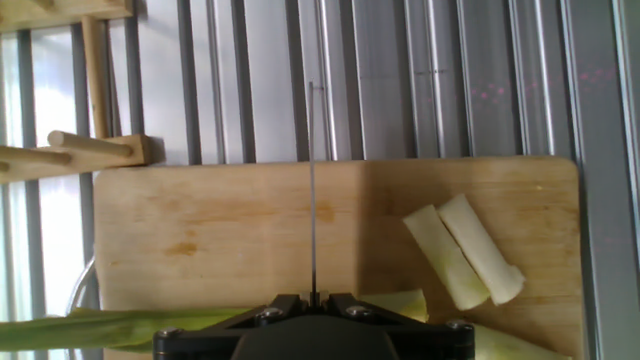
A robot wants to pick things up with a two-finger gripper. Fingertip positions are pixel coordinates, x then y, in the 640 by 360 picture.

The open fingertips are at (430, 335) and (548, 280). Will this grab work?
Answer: No

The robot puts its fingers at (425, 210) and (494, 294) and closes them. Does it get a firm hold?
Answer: No

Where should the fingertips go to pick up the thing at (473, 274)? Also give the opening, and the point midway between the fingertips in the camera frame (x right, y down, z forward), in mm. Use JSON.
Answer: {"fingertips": [[418, 277], [500, 227]], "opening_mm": 66, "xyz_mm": [94, 52, 311]}

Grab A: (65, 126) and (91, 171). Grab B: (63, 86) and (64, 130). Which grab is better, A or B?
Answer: A

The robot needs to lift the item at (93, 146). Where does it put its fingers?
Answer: [[75, 103], [88, 186]]

